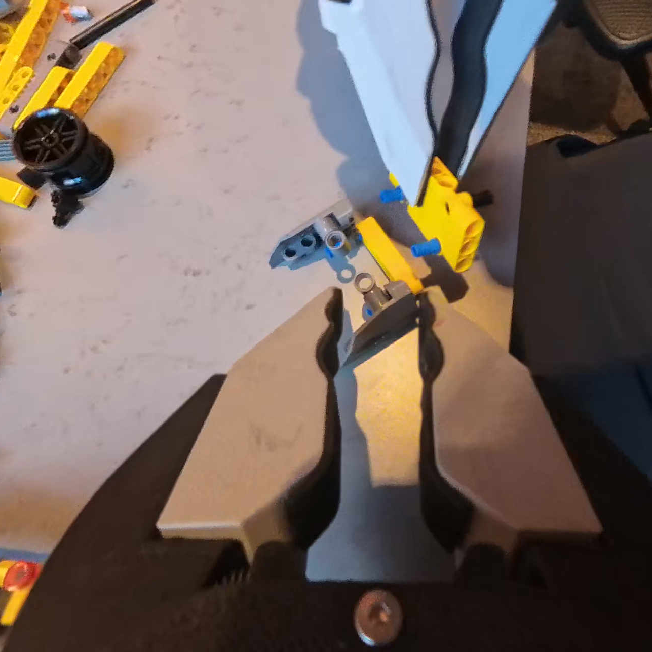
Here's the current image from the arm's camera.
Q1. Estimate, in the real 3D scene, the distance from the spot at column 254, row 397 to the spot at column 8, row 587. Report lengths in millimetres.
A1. It comes to 110mm.

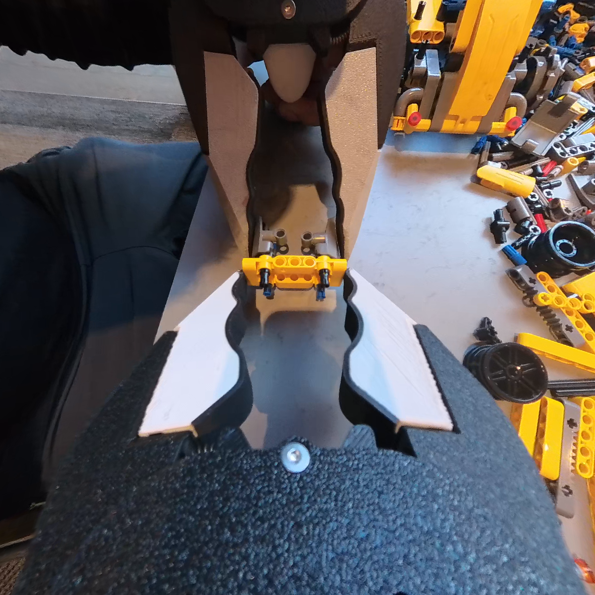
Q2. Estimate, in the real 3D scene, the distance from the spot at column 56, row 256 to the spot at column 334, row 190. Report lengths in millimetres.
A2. It comes to 290mm.

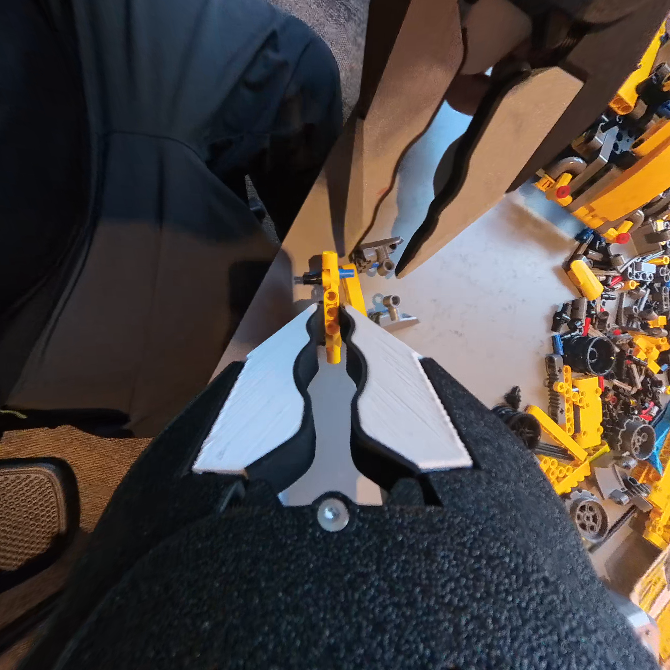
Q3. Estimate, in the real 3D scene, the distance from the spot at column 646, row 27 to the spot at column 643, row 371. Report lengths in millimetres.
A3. It comes to 262mm.

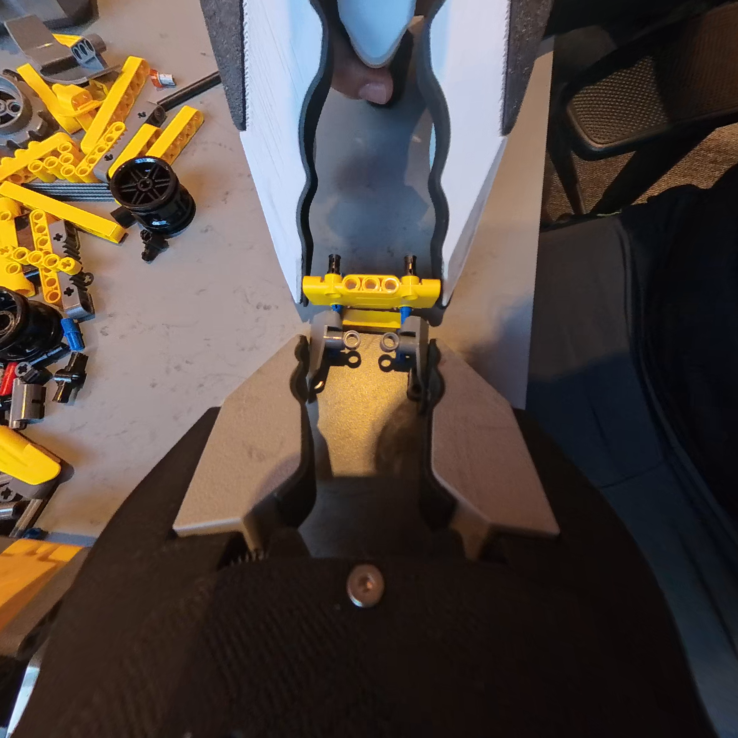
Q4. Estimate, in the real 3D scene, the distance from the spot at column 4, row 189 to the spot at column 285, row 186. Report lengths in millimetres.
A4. It comes to 169mm.

